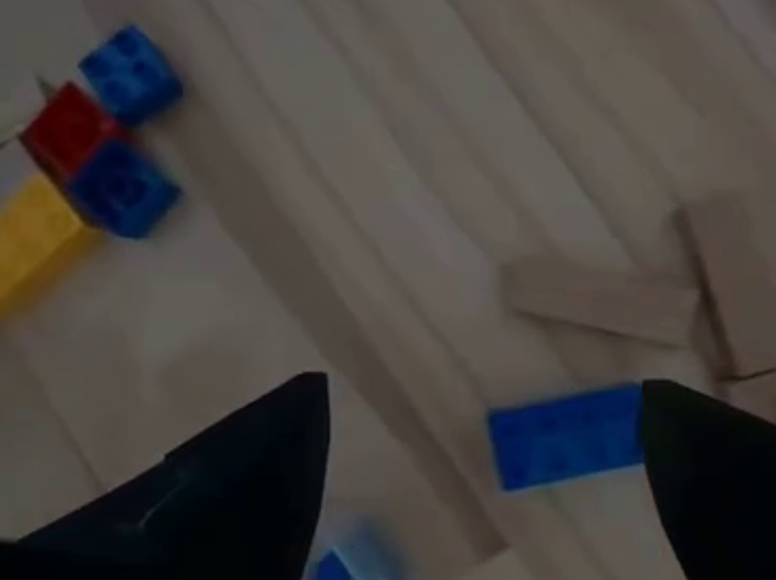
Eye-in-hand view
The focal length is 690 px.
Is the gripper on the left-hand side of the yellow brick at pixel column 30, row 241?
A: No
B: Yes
A
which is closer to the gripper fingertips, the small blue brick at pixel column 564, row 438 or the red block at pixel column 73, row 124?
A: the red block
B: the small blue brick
B
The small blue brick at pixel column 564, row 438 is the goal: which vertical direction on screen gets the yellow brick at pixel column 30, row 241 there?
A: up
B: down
B
